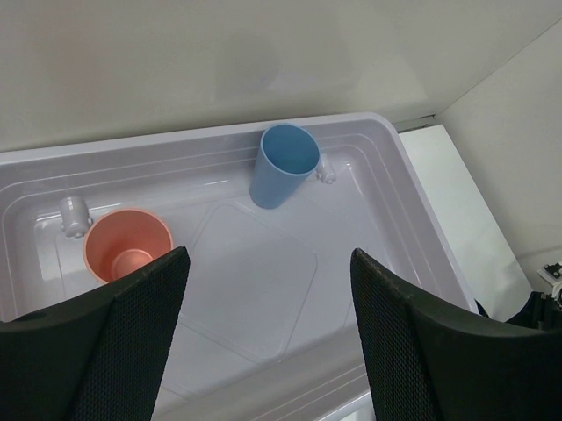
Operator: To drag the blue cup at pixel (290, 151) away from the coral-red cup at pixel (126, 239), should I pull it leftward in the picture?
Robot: no
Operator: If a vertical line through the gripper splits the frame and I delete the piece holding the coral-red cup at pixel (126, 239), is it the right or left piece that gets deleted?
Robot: left
